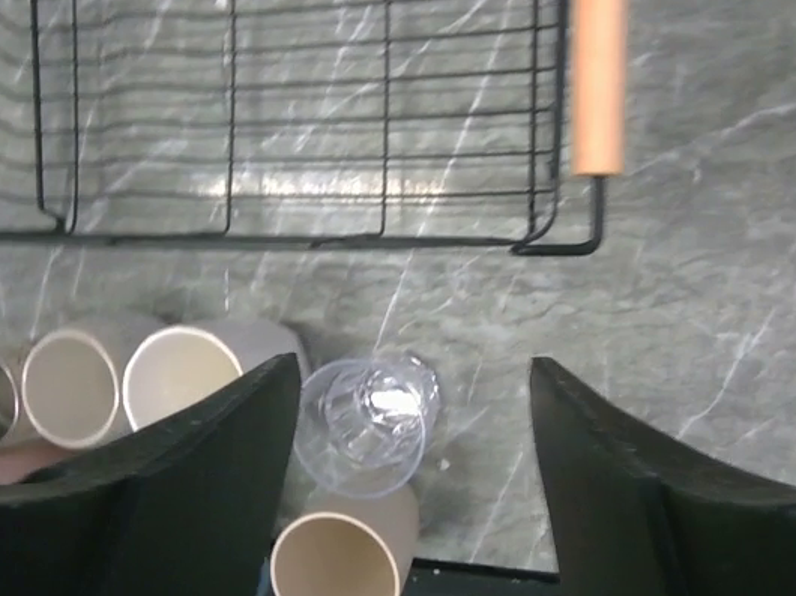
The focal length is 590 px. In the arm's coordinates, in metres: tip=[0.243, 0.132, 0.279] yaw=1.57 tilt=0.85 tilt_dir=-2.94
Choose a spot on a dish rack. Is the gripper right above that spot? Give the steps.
Dish rack: pixel (152, 92)
Where the gripper would land: (515, 302)
Offset right in the picture ≈ -0.282 m
Offset up in the picture ≈ 0.163 m
Picture right, in the arm's axes = (cos(yaw), sin(yaw)) = (cos(1.57), sin(1.57)) = (0.001, 1.000)
Picture up, in the arm's axes = (-sin(yaw), cos(yaw)) = (-1.000, 0.001)
Move = offset right × picture right + offset up × picture up = -0.282 × (0.001, 1.000) + 0.163 × (-1.000, 0.001) = (-0.163, -0.282) m
New position = tip + move = (0.243, 0.132) + (-0.163, -0.282) = (0.080, -0.150) m
Distance to move = √((-0.163)² + (-0.282)²) = 0.326 m
Lined up (within 0.02 m)? 0.326 ≥ 0.02, so no
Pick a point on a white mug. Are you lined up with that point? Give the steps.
White mug: pixel (185, 362)
Where the gripper would land: (515, 302)
Offset right in the picture ≈ -0.192 m
Offset up in the picture ≈ -0.033 m
Picture right, in the arm's axes = (cos(yaw), sin(yaw)) = (cos(1.57), sin(1.57)) = (0.001, 1.000)
Picture up, in the arm's axes = (-sin(yaw), cos(yaw)) = (-1.000, 0.001)
Move = offset right × picture right + offset up × picture up = -0.192 × (0.001, 1.000) + (-0.033) × (-1.000, 0.001) = (0.033, -0.192) m
New position = tip + move = (0.243, 0.132) + (0.033, -0.192) = (0.276, -0.060) m
Distance to move = √(0.033² + (-0.192)²) = 0.195 m
Lined up (within 0.02 m)? 0.195 ≥ 0.02, so no
